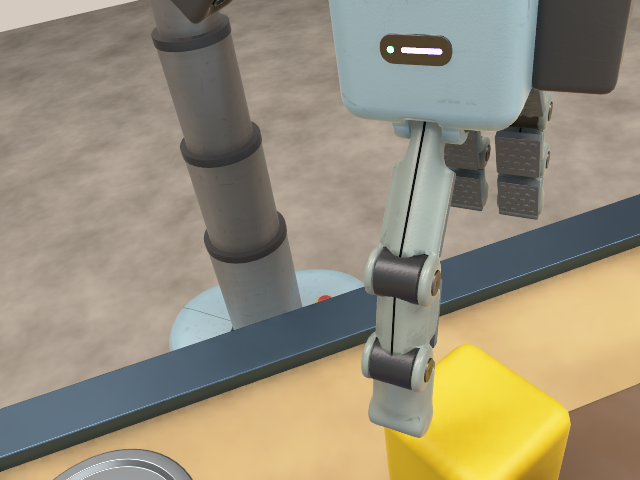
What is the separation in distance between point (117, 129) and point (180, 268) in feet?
3.89

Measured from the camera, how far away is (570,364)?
46.0cm

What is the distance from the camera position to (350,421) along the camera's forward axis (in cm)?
44.6

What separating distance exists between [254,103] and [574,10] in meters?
2.84

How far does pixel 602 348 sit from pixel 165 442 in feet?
1.14

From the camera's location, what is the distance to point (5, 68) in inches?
146.99

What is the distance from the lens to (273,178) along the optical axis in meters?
2.35

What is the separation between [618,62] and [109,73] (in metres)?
3.65

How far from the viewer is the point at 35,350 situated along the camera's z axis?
5.869 ft

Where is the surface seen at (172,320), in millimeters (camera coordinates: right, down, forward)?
(-448, 244, 1812)

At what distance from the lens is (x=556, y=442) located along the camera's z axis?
22.4cm

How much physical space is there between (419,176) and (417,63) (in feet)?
0.10

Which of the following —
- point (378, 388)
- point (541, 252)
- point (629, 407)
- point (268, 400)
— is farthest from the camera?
point (541, 252)

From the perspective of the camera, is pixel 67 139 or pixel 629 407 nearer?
pixel 629 407

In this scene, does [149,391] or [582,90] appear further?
[149,391]

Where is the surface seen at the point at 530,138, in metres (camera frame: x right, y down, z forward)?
(0.084, -0.041, 0.238)

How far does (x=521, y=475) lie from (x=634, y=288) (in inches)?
14.10

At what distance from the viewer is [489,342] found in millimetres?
487

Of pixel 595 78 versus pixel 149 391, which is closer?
pixel 595 78

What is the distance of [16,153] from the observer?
9.217ft

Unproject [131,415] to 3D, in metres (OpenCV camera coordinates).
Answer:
(-0.146, 0.136, 0.463)

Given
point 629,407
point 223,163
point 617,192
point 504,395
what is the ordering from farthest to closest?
point 617,192 → point 223,163 → point 629,407 → point 504,395

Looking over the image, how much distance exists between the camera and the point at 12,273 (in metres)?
2.10
